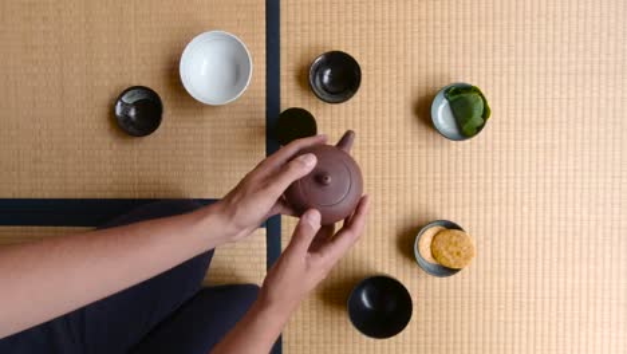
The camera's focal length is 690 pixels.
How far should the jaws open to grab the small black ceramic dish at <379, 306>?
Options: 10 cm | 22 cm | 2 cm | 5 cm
10 cm
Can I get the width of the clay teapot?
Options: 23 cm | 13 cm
13 cm
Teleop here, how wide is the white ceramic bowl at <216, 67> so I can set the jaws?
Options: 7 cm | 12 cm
12 cm
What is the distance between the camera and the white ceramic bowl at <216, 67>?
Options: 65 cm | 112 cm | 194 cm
112 cm
